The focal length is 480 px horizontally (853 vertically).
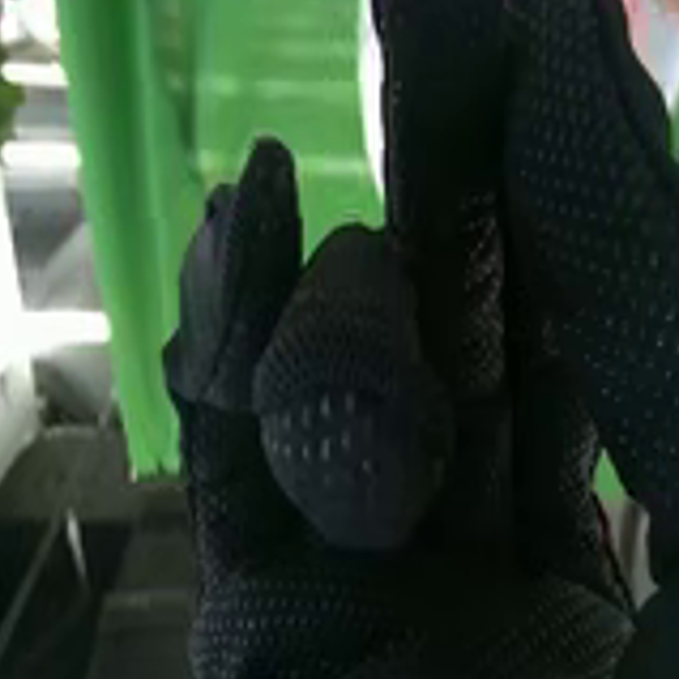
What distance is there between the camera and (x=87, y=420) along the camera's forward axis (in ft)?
10.01

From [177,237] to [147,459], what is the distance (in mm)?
446

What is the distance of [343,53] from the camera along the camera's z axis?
3.976ft

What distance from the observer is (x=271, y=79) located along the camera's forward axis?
50.24 inches

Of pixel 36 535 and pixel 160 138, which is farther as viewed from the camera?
pixel 36 535

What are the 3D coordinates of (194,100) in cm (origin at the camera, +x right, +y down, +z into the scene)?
(-38.7, -36.5, 133.3)

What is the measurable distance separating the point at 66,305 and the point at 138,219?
2045 mm

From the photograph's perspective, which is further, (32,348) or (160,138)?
(32,348)

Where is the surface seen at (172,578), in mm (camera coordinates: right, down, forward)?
(-766, 625, 2406)

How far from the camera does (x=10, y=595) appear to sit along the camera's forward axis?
2743mm

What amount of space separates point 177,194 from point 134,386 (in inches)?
14.75

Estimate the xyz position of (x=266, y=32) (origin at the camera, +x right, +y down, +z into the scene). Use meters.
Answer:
(-0.183, -0.445, 1.241)

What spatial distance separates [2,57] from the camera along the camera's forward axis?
7.616 feet

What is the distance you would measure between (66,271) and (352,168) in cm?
260.8

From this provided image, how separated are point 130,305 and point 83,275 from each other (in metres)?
2.04

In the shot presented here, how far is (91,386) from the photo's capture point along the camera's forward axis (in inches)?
122.22

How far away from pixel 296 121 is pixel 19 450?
2429 millimetres

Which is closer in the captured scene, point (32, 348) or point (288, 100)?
point (288, 100)

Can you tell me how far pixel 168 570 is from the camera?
7.986 feet

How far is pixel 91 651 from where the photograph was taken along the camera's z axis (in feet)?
7.52

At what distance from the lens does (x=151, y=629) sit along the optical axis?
226.8cm
